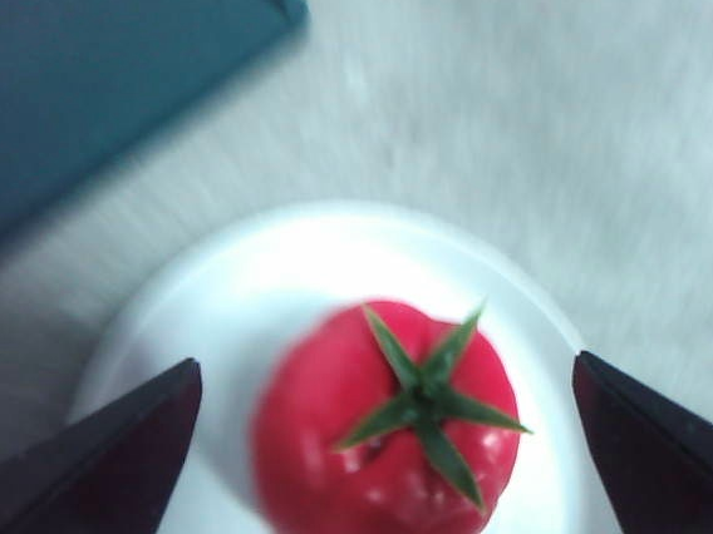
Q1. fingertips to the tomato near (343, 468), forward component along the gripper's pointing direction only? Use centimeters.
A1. Around 1.0 centimeters to go.

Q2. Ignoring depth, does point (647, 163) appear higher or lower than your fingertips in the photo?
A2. Point (647, 163) is higher in the photo.

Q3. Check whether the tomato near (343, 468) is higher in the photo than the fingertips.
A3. No.

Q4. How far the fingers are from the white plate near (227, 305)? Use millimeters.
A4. The fingertips are 111 millimeters from the white plate near (227, 305).

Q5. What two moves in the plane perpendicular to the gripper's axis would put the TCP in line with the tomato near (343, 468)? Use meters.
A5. The sideways and vertical offset from the gripper's axis to the tomato near (343, 468) is 0.013 meters left and 0.036 meters down.

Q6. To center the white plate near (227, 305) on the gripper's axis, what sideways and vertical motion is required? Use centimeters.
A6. In the gripper's own frame, pointing the fingers straight at the white plate near (227, 305) calls for a shift of 6.2 centimeters left and 3.0 centimeters down.

